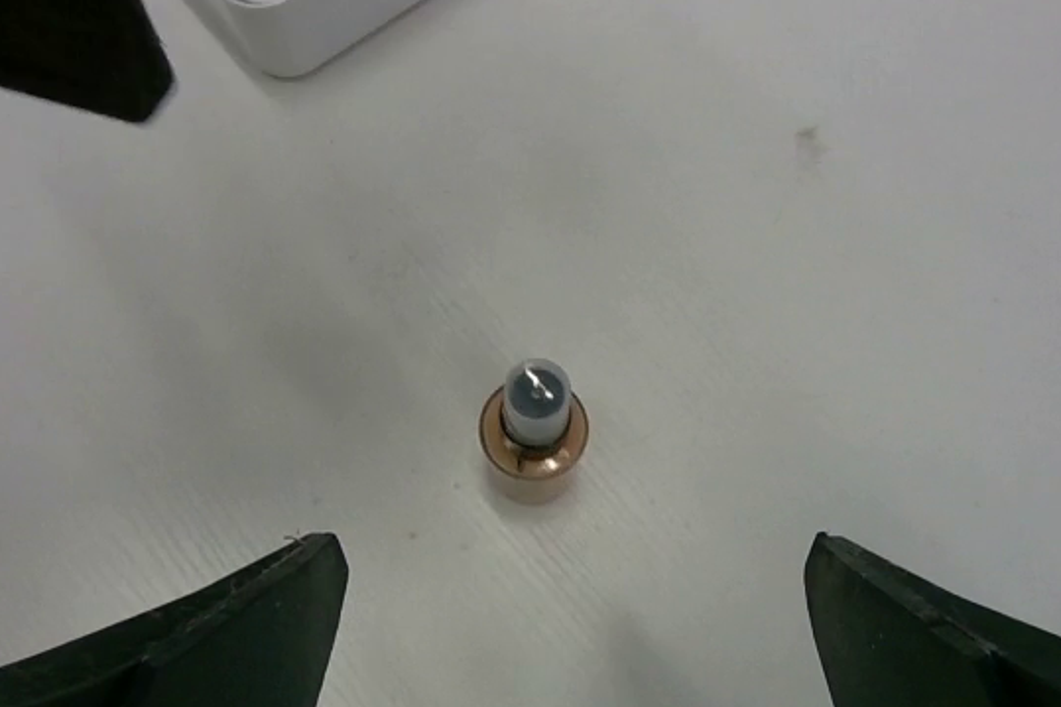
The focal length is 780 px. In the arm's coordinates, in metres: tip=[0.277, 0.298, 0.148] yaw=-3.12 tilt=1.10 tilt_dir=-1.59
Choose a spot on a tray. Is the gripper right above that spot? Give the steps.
Tray: at (321, 32)
Spot straight below the gripper: (544, 591)
Offset right in the image ≈ -0.095 m
Offset up in the image ≈ 0.227 m
Image right, in the arm's axes = (cos(yaw), sin(yaw)) = (cos(-3.12), sin(-3.12)) = (-1.000, -0.022)
Image up, in the arm's axes = (-sin(yaw), cos(yaw)) = (0.022, -1.000)
Move = offset right × image right + offset up × image up = -0.095 × (-1.000, -0.022) + 0.227 × (0.022, -1.000) = (0.100, -0.225) m
New position = tip + move = (0.277, 0.298) + (0.100, -0.225) = (0.377, 0.073) m
Length of the move = √(0.100² + (-0.225)²) = 0.246 m
Lined up (within 0.02 m)? 0.246 ≥ 0.02, so no
